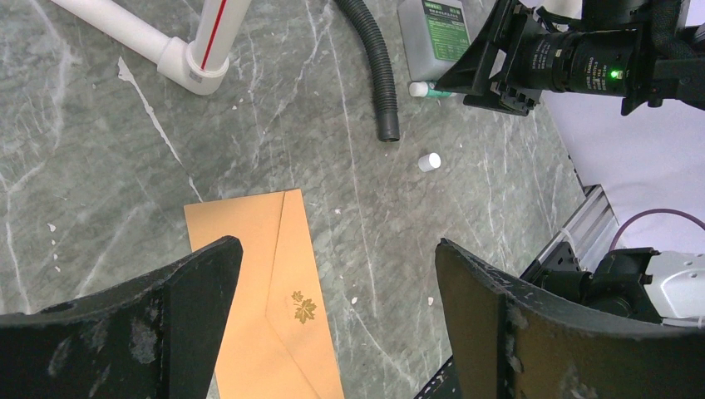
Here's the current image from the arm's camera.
Find the real distance, not the image one, between the spot at (562, 266) and the spot at (362, 144).
~40.0 cm
If you stretched a string from the spot at (305, 64) straight to the spot at (63, 182), how long would it be?
~24.9 cm
In this picture, how far from the camera is the spot at (562, 266)?
~57.2 cm
Depth of the spot at (362, 144) from the viewer?
~41.5 cm
For the log: distance between the spot at (352, 74) and the spot at (433, 21)?
~12.9 cm
Hey, which is nearer the camera, the spot at (63, 182) or the spot at (433, 21)?
The spot at (63, 182)
